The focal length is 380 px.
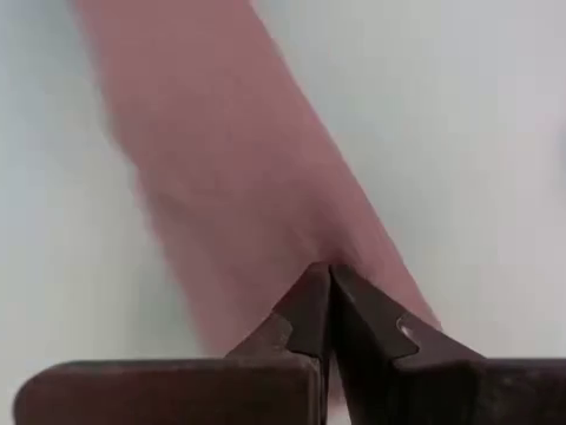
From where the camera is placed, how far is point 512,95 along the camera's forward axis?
0.189 metres

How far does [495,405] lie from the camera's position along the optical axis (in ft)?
0.116

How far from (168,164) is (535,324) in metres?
0.184

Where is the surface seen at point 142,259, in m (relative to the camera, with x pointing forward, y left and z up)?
(0.151, 0.055, -0.018)

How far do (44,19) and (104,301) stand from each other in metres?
0.117

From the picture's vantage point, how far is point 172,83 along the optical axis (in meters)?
0.137

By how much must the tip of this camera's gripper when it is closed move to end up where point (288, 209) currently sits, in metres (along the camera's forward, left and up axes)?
(0.019, 0.011, 0.021)

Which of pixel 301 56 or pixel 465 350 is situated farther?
pixel 301 56

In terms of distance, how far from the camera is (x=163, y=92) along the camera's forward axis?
0.450 feet

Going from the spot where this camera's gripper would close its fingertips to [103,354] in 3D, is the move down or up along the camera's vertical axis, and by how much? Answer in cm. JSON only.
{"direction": "down", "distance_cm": 3.6}

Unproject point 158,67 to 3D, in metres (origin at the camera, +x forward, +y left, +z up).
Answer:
(0.137, 0.044, 0.052)

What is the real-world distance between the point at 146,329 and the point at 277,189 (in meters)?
0.080

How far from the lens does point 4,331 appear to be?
5.82 inches

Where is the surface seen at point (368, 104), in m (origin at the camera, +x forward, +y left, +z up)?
(0.177, -0.040, 0.050)

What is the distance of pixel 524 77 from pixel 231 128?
0.158 metres

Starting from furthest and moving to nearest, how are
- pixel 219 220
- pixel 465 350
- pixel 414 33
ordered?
pixel 414 33
pixel 219 220
pixel 465 350

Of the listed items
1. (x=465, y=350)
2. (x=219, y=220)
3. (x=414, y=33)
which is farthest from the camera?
(x=414, y=33)

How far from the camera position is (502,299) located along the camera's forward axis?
0.586 feet

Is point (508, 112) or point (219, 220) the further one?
point (508, 112)

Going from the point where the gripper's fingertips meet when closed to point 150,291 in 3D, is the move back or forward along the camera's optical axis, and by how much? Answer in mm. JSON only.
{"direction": "forward", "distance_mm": 43}

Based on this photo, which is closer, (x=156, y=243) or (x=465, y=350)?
(x=465, y=350)

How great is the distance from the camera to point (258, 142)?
0.133 metres

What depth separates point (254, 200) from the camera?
0.131 m

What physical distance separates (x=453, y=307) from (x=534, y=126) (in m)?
0.102

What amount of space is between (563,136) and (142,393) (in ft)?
0.753

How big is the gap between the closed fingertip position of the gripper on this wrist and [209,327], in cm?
5.8

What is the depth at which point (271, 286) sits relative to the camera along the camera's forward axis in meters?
0.128
